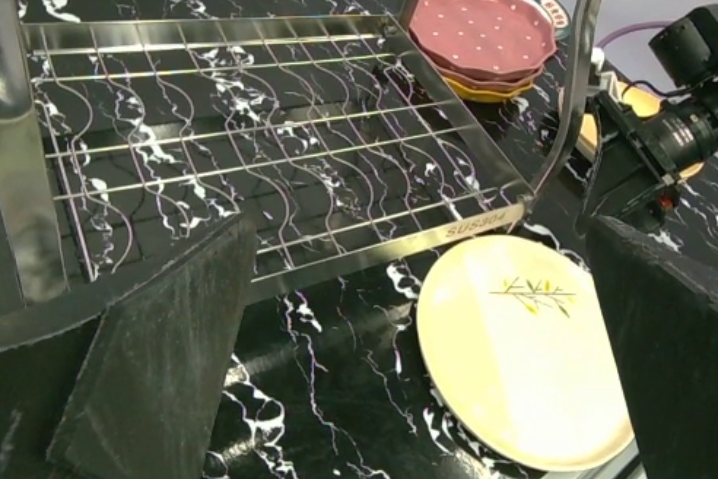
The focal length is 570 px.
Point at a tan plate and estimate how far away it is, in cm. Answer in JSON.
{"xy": [512, 338], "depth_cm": 48.4}
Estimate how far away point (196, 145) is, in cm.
52.2
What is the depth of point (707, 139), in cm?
48.5
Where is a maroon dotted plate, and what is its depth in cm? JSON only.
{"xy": [483, 34], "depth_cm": 75.0}
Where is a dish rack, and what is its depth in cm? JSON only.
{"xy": [130, 133], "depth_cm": 50.6}
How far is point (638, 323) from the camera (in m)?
0.117
